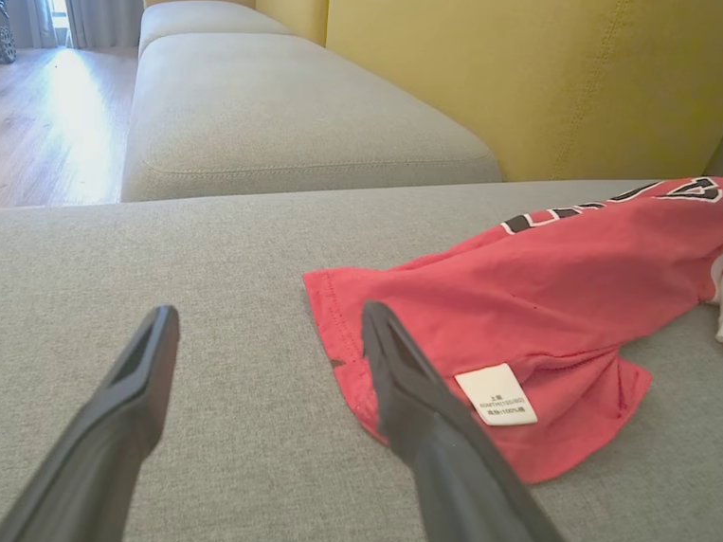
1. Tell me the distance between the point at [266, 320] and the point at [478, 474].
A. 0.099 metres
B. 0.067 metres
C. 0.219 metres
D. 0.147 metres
C
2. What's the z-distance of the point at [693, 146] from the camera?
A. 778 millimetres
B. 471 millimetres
A
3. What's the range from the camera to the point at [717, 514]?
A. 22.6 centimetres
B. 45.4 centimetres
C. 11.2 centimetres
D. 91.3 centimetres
A
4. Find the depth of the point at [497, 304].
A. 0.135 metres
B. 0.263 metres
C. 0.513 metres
B
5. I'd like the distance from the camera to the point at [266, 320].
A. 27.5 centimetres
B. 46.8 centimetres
A
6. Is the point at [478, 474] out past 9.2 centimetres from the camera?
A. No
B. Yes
A
